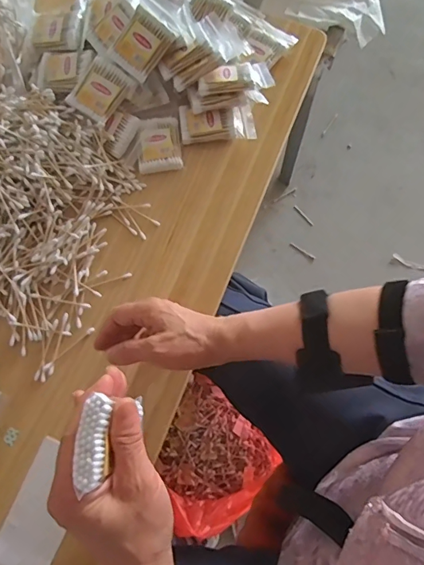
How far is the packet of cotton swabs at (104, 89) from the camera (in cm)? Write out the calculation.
Opposite edges: (118, 67), (84, 114)
Real size ~ 7.5 cm
Apparent size = sqrt((118 - 84)**2 + (114 - 67)**2) = 58 px
Focal length ~ 450 px
Depth = focal length * real size / apparent size = 450 * 7.5 / 58 = 58.2 cm
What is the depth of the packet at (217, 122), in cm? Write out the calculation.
Opposite edges: (180, 126), (254, 120)
Real size ~ 9.9 cm
Apparent size = sqrt((254 - 180)**2 + (126 - 120)**2) = 74 px
Depth = focal length * real size / apparent size = 450 * 9.9 / 74 = 60.2 cm
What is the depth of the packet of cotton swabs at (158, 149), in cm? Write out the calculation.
Opposite edges: (160, 118), (160, 172)
Real size ~ 7.1 cm
Apparent size = 172 - 118 = 54 px
Depth = focal length * real size / apparent size = 450 * 7.1 / 54 = 59.2 cm
